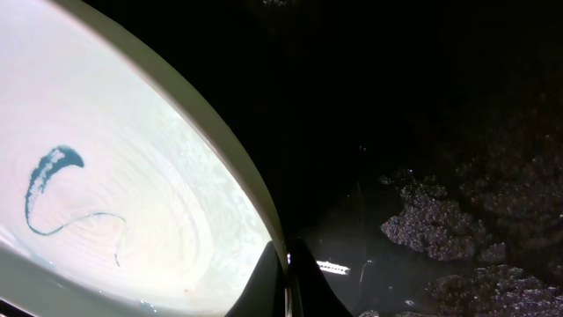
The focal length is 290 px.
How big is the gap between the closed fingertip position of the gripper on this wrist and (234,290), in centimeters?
4.7

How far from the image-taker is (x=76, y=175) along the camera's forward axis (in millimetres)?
109

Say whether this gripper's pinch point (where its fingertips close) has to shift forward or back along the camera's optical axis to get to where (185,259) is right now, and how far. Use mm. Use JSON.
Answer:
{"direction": "forward", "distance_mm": 30}

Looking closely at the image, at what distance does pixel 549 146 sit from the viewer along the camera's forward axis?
69mm

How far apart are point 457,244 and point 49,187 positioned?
6.18 inches

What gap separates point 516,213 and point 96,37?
126mm

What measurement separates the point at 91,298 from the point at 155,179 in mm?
108

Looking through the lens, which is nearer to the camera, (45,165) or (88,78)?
(88,78)

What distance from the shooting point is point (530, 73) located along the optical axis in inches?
2.38

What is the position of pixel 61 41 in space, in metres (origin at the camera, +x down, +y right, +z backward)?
(-0.032, -0.060, -0.078)

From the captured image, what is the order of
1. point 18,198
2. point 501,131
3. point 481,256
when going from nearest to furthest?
point 501,131 → point 481,256 → point 18,198

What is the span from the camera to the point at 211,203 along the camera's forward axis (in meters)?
0.099

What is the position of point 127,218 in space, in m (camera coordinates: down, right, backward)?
(0.025, -0.062, -0.117)

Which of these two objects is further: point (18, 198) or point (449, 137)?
point (18, 198)

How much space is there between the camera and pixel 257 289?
6.3 cm

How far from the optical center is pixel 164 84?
2.91 inches

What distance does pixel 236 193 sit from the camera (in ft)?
0.307

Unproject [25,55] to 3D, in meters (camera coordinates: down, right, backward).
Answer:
(-0.030, -0.076, -0.085)

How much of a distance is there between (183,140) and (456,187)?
0.081 m

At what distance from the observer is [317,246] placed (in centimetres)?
10.9

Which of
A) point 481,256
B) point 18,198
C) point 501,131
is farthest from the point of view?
point 18,198

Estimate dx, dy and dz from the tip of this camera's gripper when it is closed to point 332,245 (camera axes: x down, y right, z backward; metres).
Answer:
(-0.002, 0.020, -0.013)

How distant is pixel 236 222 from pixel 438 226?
0.220 ft

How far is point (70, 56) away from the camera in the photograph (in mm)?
80

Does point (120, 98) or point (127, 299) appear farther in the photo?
point (127, 299)

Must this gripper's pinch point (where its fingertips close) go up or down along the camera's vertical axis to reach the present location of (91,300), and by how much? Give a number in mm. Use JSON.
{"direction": "down", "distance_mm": 44}

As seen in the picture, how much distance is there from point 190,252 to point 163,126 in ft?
0.198
